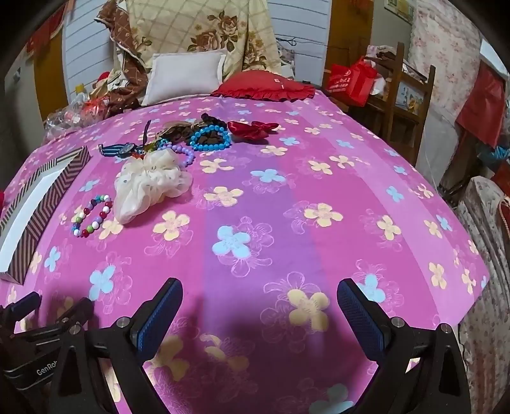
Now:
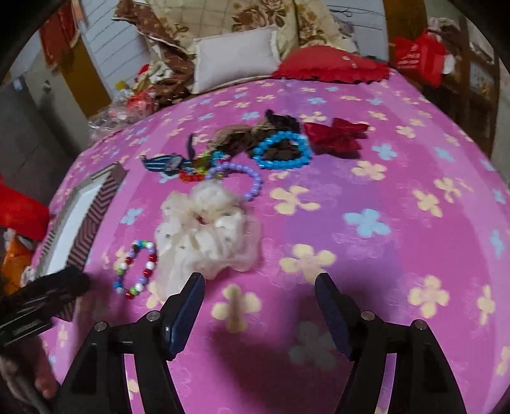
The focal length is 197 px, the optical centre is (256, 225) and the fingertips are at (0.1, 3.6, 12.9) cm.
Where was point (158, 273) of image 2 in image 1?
[112, 213]
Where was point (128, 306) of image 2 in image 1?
[83, 243]
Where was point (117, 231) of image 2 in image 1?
[75, 197]
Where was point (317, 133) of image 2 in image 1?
[237, 127]
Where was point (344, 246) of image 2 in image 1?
[250, 187]
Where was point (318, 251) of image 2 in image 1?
[232, 189]
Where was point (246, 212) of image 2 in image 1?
[182, 171]
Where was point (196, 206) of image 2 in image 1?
[148, 165]
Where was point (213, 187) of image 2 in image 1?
[161, 151]
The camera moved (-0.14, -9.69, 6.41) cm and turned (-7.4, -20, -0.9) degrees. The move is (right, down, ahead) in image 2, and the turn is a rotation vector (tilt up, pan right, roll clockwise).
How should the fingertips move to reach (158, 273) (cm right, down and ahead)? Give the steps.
Same point in image 1: (112, 213)
Lens distortion: too large to triangulate
Estimated depth ≈ 15.6 cm
Right of the camera ≈ -8.7 cm
Down from the camera ≈ 4.3 cm
From the fingertips = (right, down, depth) − fingertips = (-8.7, 4.3, 15.6) − (0.1, 3.6, 12.9) = (-8.8, 0.7, 2.7) cm
Between the fingers? no
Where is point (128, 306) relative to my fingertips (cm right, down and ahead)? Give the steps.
Same point in image 1: (83, 243)
Lens distortion: too large to triangulate
Estimated depth ≈ 17.1 cm
Right of the camera ≈ -14.1 cm
Down from the camera ≈ 8.9 cm
From the fingertips = (right, down, depth) − fingertips = (-14.1, 8.9, 17.1) − (0.1, 3.6, 12.9) = (-14.2, 5.3, 4.2) cm
Between the fingers? no
